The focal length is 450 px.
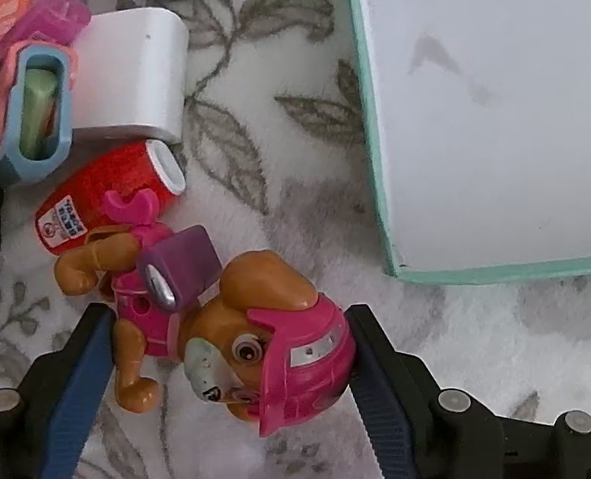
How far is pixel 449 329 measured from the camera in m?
0.140

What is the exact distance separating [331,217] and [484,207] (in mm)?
50

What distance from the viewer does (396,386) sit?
3.41 inches

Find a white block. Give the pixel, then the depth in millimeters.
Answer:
(131,75), 127 millimeters

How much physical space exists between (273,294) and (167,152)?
0.069m

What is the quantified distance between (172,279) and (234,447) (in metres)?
0.080

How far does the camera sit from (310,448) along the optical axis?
0.471 feet

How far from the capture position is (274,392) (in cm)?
9.5

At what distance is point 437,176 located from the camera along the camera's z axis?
5.47 inches

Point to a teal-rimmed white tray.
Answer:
[363, 27]

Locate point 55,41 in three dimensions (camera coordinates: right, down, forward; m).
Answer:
(-0.077, -0.064, 0.123)

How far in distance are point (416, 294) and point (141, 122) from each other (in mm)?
101

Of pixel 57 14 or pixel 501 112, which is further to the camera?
pixel 501 112

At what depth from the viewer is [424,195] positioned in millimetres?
140

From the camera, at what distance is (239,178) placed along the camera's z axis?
149 mm

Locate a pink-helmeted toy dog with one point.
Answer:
(238, 336)

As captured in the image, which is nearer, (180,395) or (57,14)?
(57,14)

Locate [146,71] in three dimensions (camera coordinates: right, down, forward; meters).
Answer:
(-0.045, -0.052, 0.128)

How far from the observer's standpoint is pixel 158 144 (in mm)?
137

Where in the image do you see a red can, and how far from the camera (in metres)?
[105,204], 0.132 metres

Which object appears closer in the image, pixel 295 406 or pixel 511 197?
pixel 295 406
